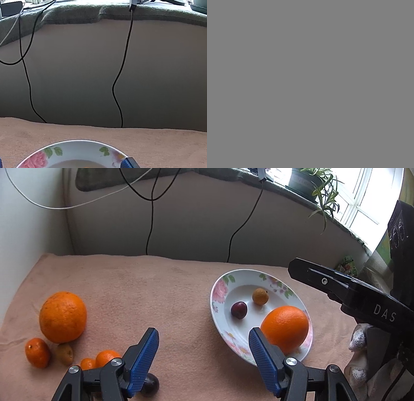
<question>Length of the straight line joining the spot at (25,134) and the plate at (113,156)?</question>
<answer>0.169 meters.</answer>
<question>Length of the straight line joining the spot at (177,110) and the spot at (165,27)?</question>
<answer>0.214 meters.</answer>
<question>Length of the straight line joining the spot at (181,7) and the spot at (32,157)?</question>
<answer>0.550 meters.</answer>
